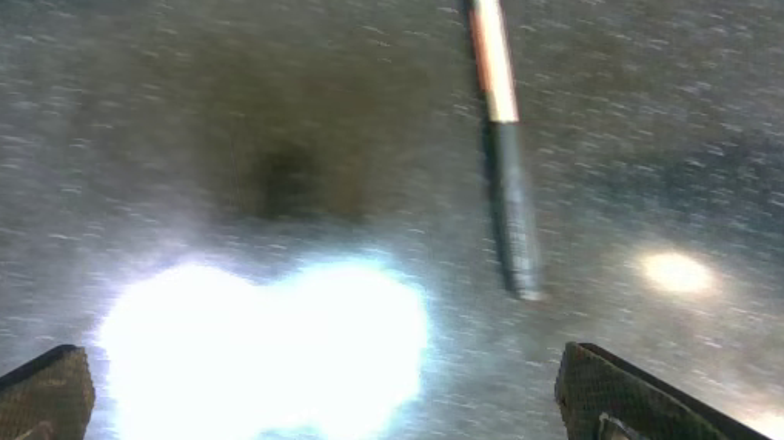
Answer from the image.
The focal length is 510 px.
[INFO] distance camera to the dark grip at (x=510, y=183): 22.4 cm.
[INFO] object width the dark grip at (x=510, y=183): 1.7 cm.
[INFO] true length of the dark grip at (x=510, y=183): 7.9 cm.
